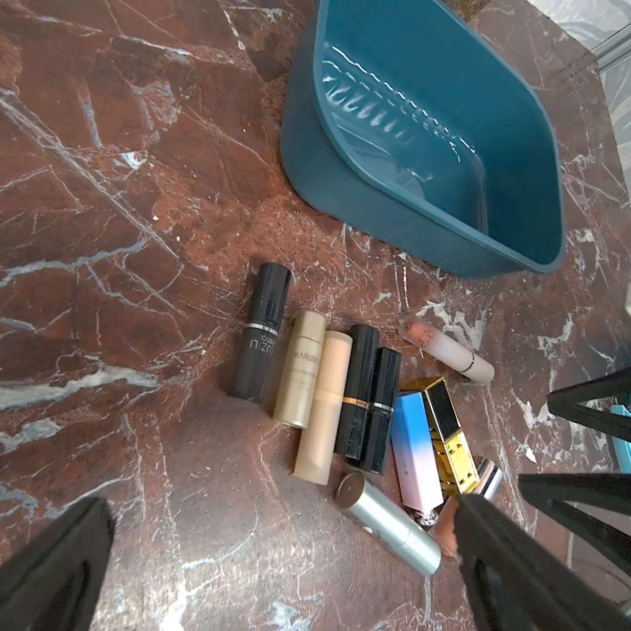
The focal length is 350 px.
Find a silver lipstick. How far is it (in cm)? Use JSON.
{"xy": [385, 518], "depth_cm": 20.8}
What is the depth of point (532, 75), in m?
0.47
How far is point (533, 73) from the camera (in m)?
0.48
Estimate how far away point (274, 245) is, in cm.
23.2
